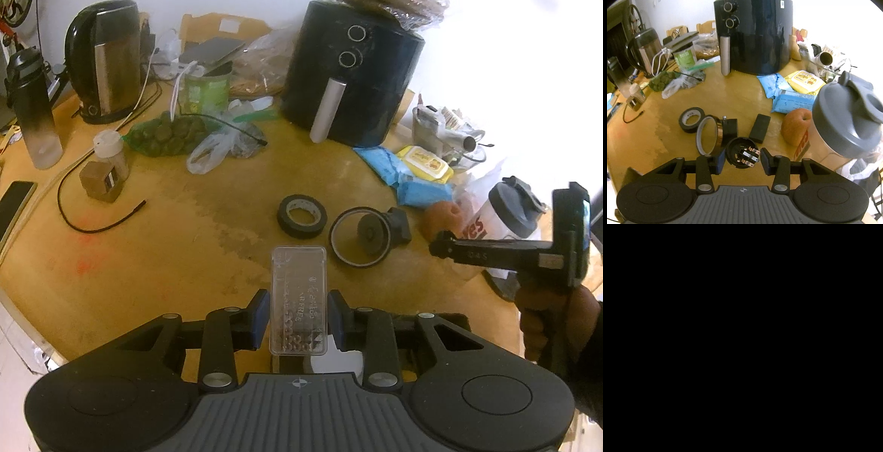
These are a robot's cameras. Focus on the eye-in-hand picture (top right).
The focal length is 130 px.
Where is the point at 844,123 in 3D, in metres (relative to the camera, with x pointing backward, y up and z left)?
(-0.082, -0.003, -0.083)

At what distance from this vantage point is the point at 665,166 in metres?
0.070

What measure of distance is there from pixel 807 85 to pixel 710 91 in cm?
29.6

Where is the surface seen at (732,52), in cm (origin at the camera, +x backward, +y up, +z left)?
(-39.3, 23.0, 3.8)

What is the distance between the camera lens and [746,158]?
14.4 centimetres

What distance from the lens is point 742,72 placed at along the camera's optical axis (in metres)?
0.446

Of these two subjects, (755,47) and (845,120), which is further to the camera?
(755,47)

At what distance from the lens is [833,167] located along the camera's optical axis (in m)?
0.127

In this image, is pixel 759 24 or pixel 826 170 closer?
pixel 826 170

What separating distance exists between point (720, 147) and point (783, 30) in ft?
1.274

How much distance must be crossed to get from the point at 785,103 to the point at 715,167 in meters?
0.255

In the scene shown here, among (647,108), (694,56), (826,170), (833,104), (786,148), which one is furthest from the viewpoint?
(694,56)

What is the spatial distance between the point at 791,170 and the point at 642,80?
796 mm

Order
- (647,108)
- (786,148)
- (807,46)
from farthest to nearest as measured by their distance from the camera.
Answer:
1. (647,108)
2. (807,46)
3. (786,148)

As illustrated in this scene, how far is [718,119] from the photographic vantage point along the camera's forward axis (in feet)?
0.786

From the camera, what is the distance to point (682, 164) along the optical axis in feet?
0.253

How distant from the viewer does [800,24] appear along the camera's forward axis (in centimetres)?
45.0

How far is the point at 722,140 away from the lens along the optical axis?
228mm

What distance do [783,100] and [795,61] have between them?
1.024 feet

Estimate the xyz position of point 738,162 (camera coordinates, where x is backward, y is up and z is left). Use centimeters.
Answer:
(-14.6, -4.9, 0.5)

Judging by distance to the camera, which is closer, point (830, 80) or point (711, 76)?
point (830, 80)

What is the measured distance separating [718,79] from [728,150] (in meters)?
0.350

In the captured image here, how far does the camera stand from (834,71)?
283 millimetres
